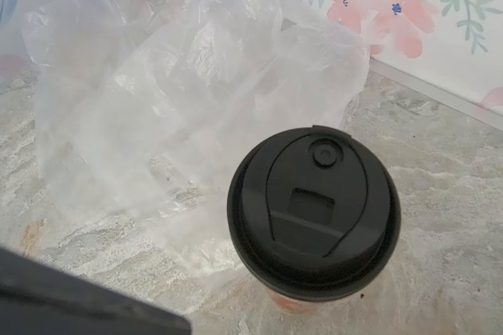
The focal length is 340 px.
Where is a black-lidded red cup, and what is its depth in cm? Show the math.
Pixel: (312, 194)
Edges: (259, 144), (367, 284)
Span in the image = sqrt((367 - 259)^2 + (284 - 144)^2) = 177 px
Physical span: about 8.7 cm
Distance from the camera = focal length * physical span / span in the image = 340 * 8.7 / 177 = 16.7 cm
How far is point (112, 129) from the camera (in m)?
0.408
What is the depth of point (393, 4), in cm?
40.9
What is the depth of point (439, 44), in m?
0.410
